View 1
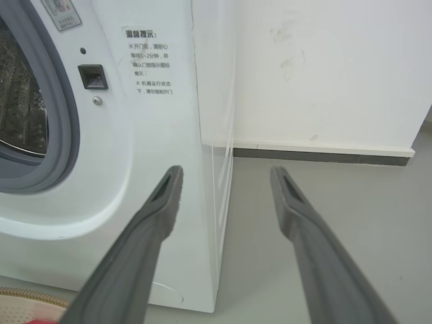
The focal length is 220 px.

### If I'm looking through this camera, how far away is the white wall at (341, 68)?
Depth: 68.7 centimeters.

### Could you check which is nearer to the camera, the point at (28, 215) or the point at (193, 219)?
Should be the point at (193, 219).

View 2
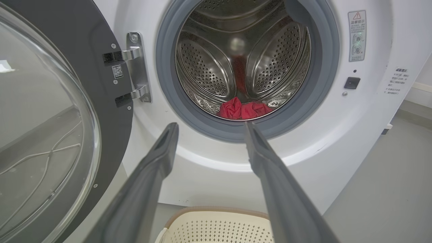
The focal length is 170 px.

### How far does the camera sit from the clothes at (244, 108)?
51.6 centimeters from the camera.

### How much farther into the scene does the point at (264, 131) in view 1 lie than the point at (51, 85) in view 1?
The gap is 63.9 centimeters.

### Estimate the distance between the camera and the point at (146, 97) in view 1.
It's about 18.9 centimeters away.

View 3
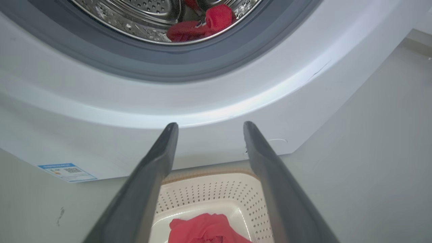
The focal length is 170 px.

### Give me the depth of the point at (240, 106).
28.8 centimeters.

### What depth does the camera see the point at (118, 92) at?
Looks like 23.5 centimeters.

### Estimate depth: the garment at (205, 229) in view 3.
I'd estimate 30.3 centimeters.

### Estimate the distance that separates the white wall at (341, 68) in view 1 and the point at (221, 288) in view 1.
Roughly 72.9 centimeters in a straight line.

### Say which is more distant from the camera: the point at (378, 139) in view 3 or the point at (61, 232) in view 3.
It would be the point at (378, 139) in view 3.

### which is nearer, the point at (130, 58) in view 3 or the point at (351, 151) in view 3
I'd say the point at (130, 58) in view 3.

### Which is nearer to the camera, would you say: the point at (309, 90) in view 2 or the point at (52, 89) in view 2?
the point at (52, 89) in view 2

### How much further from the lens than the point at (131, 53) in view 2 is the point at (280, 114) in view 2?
The point at (280, 114) in view 2 is 10.6 centimeters farther back.

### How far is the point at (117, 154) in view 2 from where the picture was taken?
Around 32.4 centimeters.

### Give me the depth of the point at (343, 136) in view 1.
Roughly 80.7 centimeters.

